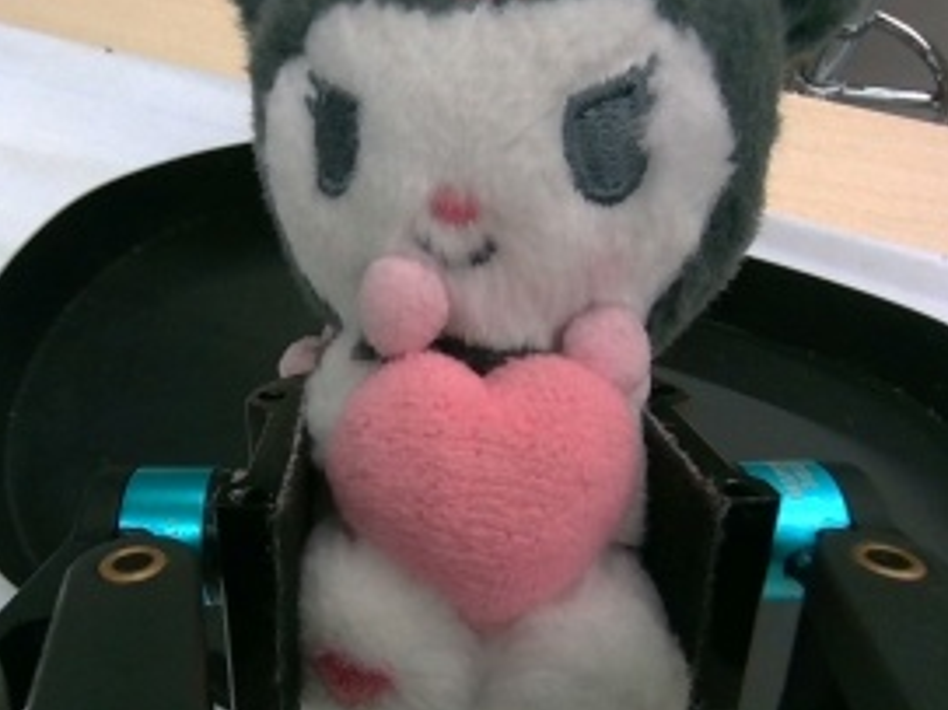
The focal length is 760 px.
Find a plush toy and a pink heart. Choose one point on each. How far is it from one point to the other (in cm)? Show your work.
Plush toy: at (519, 131), depth ≈ 7.0 cm
Pink heart: at (480, 466), depth ≈ 7.3 cm
Gap across the image ≈ 3.1 cm
Depth gap = 7.3 − 7.0 = 0.3 cm
Straight-line distance = √(gap across the image² + depth gap²) = √(3.1² + 0.3²) = 3.1 cm
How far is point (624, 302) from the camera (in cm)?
7.9
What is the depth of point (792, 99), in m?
0.290
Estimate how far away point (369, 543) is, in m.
0.077
